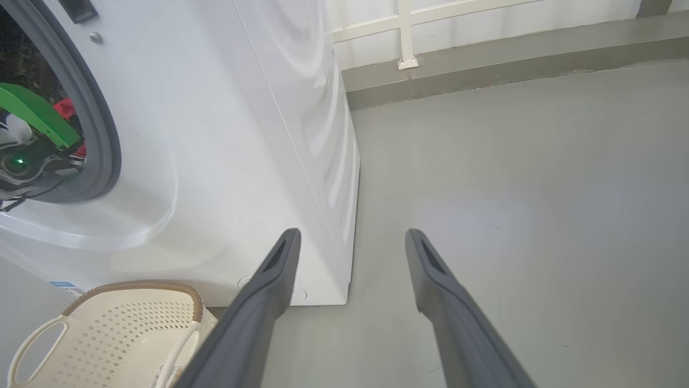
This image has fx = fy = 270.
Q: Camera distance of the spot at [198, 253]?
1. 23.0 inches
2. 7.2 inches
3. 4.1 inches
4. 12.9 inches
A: 4
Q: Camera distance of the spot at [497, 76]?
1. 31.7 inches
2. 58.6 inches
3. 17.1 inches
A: 1
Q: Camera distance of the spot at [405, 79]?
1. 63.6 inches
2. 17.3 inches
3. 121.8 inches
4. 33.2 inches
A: 4
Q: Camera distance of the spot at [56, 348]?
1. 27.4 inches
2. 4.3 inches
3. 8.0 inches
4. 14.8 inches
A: 4
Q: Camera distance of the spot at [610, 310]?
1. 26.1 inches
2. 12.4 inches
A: 2
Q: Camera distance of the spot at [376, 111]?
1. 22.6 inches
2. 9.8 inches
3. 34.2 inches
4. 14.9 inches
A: 3
